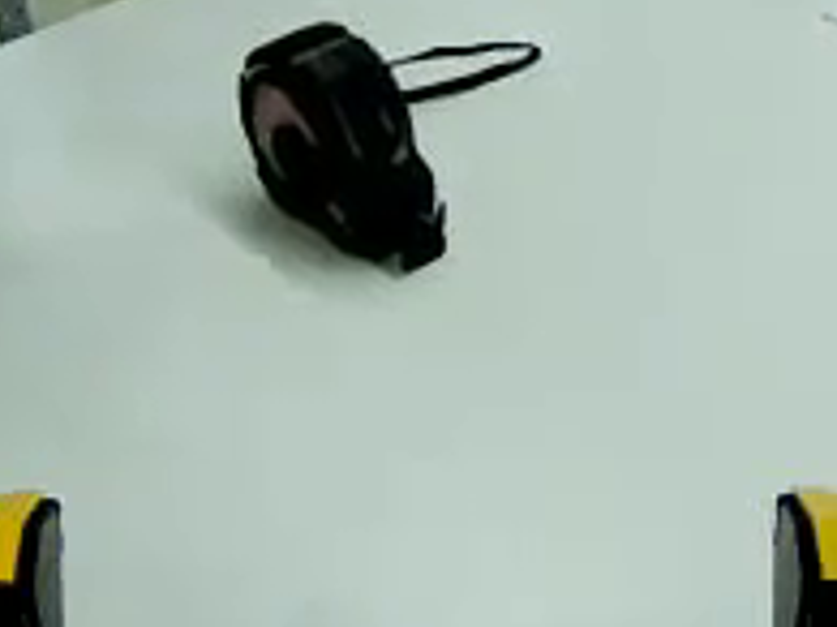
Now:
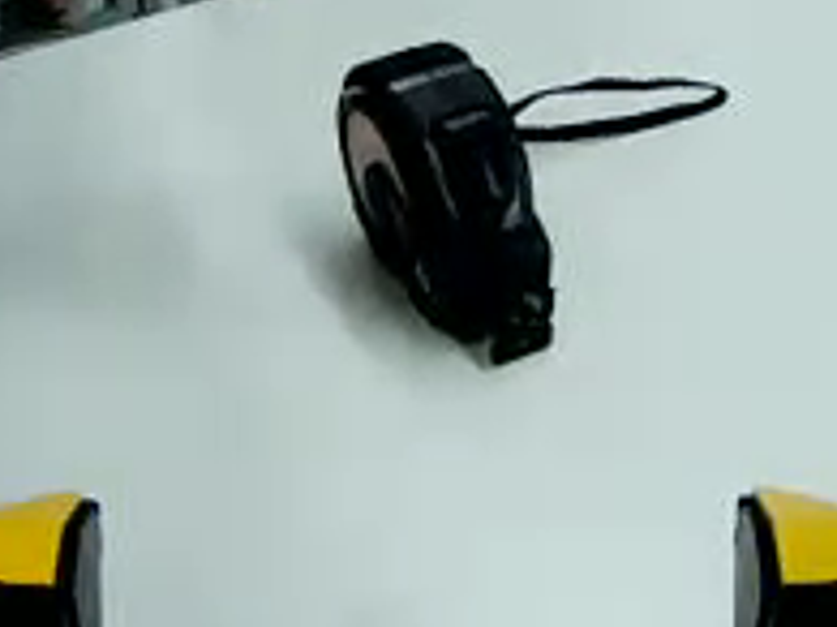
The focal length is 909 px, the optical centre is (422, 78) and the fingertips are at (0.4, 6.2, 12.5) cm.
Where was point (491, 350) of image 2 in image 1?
[400, 262]
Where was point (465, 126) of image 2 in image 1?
[360, 83]
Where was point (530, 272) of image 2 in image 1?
[418, 197]
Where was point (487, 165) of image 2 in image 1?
[382, 112]
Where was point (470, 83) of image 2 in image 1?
[355, 51]
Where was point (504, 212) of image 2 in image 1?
[394, 151]
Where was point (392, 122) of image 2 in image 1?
[300, 88]
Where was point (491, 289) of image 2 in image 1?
[395, 214]
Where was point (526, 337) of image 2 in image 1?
[427, 248]
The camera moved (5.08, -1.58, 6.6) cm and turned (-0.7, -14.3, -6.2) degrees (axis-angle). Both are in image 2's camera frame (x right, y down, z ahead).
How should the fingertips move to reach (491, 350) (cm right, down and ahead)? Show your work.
Match in image 1: (400, 262)
Lens distortion: small
Without the rotation = (400, 262) rotated by (0.7, 14.3, 6.2) degrees = (610, 263)
Parallax in x = 610 − 491 = 119 px
Pixels from centre = 610 − 422 = 188 px
Depth = (focal length × move right − pixels from centre × move ahead) ÷ parallax = (909 × 5.08 − 188 × 6.6) ÷ 119 = (4617.72 − 1240.8) ÷ 119 = 3376.92 ÷ 119 = 28.4 cm
Right of the camera ≈ 2.2 cm
Down from the camera ≈ 8.8 cm
From the fingertips = (right, down, depth) − fingertips = (2.2, 8.8, 28.4) − (0.4, 6.2, 12.5) = (1.8, 2.6, 15.9) cm
Between the fingers? no
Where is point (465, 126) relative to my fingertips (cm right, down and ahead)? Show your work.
Match in image 1: (360, 83)
Lens distortion: small
Without the rotation = (360, 83) rotated by (0.7, 14.3, 6.2) degrees = (589, 77)
Parallax in x = 589 − 465 = 124 px
Pixels from centre = 589 − 422 = 167 px
Depth = (focal length × move right − pixels from centre × move ahead) ÷ parallax = (909 × 5.08 − 167 × 6.6) ÷ 124 = (4617.72 − 1102.2) ÷ 124 = 3515.52 ÷ 124 = 28.4 cm
Right of the camera = (x − centre x) × depth ÷ focal length = (465 − 422) × 28.4 ÷ 909 = 1.3 cm
Down from the camera = (y − centre y) × depth ÷ focal length = (126 − 78) × 28.4 ÷ 909 = 1.5 cm
From the fingertips = (right, down, depth) − fingertips = (1.3, 1.5, 28.4) − (0.4, 6.2, 12.5) = (0.9, -4.7, 15.9) cm
Between the fingers? no
